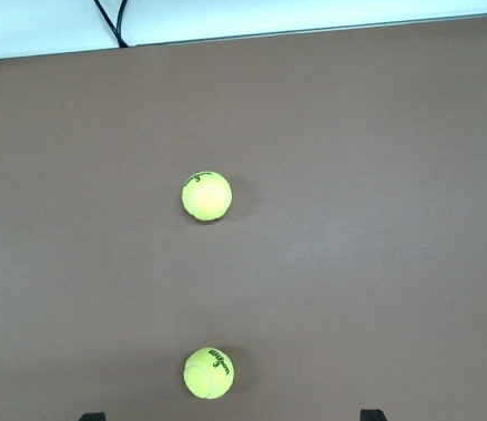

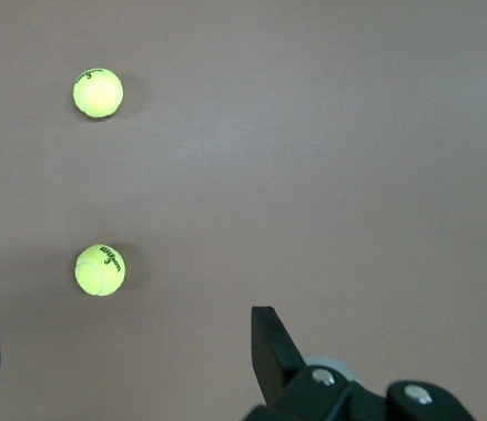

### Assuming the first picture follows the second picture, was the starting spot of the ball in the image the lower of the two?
no

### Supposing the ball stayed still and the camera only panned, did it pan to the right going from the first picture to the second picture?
yes

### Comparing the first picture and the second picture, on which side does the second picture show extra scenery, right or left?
right

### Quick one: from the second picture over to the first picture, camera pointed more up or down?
up

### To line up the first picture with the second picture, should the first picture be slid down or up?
up

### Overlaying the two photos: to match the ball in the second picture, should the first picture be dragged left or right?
left

